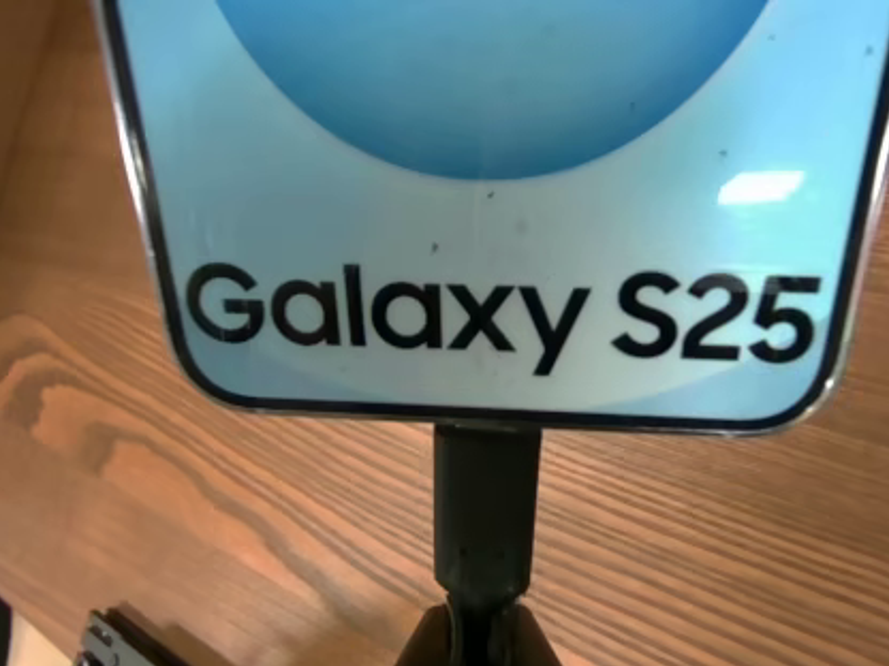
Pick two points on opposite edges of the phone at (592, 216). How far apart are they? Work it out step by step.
Actual size ≈ 6.8 cm
Opposite edges: (139, 216), (875, 216)
Apparent size = 875 - 139 = 736 px
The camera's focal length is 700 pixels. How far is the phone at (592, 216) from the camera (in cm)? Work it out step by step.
Distance from the camera = focal length × actual size / apparent size = 700 × 6.8 / 736 = 6.5 cm
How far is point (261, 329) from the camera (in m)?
0.069
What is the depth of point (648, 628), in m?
0.329
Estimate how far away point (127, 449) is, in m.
0.553
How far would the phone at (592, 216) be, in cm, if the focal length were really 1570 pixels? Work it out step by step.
Distance from the camera = focal length × actual size / apparent size = 1570 × 6.8 / 736 = 14.5 cm
